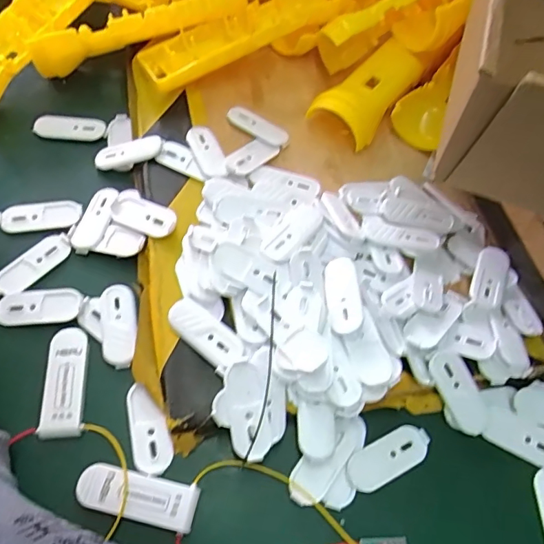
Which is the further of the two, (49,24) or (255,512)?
(49,24)

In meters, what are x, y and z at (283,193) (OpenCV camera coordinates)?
(0.008, -0.052, 0.325)

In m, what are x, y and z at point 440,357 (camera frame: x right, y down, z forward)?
(0.094, 0.047, 0.273)

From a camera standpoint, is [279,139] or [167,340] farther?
[279,139]

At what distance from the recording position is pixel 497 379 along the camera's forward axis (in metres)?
0.274

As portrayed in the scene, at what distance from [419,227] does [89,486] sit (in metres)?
0.238

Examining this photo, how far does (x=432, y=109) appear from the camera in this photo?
380 millimetres

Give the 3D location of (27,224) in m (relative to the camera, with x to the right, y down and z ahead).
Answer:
(-0.157, -0.031, 0.314)

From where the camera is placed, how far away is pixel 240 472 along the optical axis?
252mm

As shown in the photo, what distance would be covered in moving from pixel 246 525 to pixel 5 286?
0.192 m

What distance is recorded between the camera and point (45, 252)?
305 mm

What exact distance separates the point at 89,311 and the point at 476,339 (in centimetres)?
22.4

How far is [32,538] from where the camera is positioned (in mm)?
173

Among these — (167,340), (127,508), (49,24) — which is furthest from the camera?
(49,24)

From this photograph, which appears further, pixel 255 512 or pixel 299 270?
pixel 299 270

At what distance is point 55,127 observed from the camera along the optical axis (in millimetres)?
351

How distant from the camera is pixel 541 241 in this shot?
0.285m

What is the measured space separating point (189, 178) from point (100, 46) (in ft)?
0.409

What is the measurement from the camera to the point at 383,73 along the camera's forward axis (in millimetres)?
360

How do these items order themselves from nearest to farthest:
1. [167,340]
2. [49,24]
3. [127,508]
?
[127,508] < [167,340] < [49,24]

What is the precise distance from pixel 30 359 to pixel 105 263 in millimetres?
70

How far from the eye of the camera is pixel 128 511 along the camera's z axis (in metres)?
0.235

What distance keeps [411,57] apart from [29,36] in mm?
275
